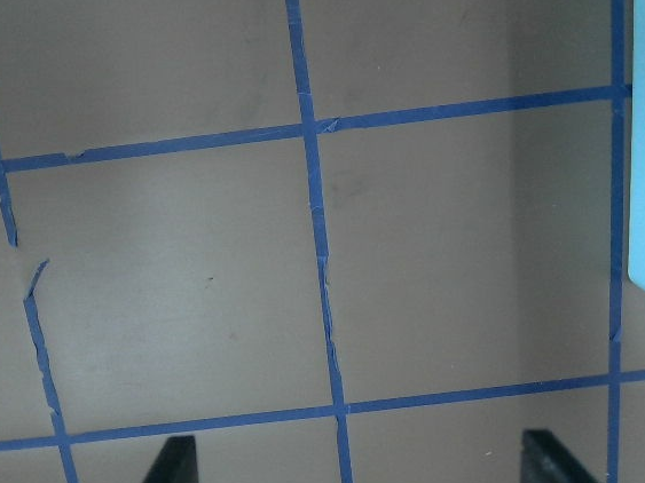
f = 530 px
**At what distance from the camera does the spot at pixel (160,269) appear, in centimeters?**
43.6 cm

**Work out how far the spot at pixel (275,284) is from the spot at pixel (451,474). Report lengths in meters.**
0.240 m

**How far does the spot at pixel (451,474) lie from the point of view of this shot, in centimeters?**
48.3 cm

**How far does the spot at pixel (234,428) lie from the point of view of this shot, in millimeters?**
469 mm

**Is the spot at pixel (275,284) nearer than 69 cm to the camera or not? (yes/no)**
yes

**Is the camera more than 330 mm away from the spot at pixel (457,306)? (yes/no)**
yes

